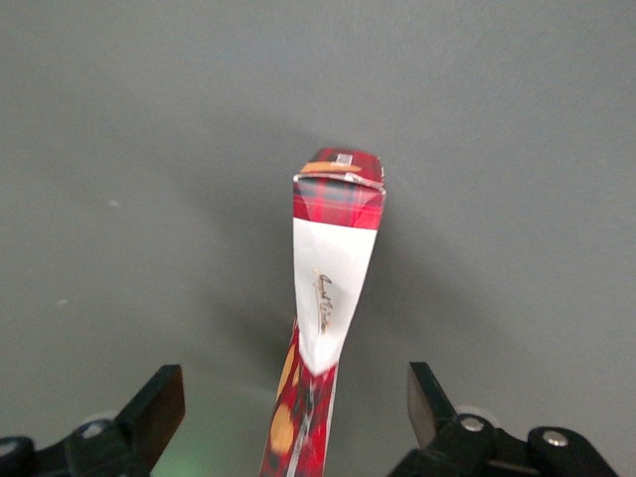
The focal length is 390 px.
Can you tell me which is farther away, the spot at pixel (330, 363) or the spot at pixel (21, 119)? the spot at pixel (21, 119)
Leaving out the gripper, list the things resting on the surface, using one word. Package
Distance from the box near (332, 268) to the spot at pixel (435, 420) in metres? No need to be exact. 0.08 m
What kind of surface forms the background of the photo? A plain grey surface
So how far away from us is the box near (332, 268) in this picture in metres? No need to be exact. 0.17 m
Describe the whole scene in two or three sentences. A long, narrow package with a red tartan pattern and a white section with small script lettering lies on a plain grey surface. Two dark gripper fingers reach in from the bottom corners, one on each side of the package.
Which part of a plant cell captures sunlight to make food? The chloroplast
